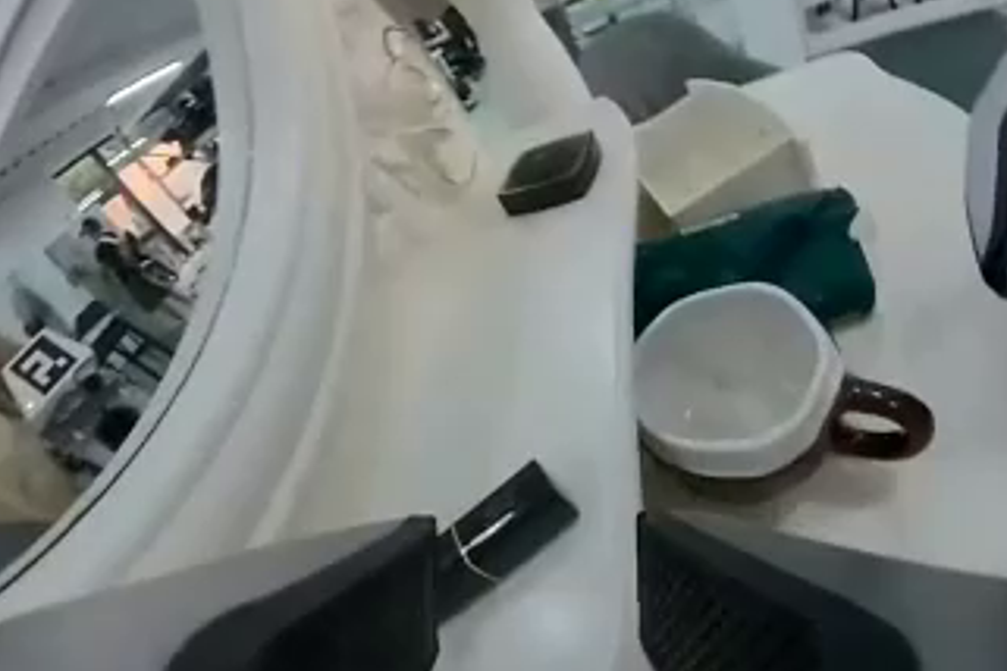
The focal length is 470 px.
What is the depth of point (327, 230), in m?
0.200
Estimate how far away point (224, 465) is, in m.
0.125
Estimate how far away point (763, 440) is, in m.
0.164
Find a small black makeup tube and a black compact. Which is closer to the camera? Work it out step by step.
Small black makeup tube: pixel (512, 522), depth ≈ 14.7 cm
Black compact: pixel (544, 170), depth ≈ 32.3 cm
Comparison: 14.7 < 32.3
Closer: small black makeup tube
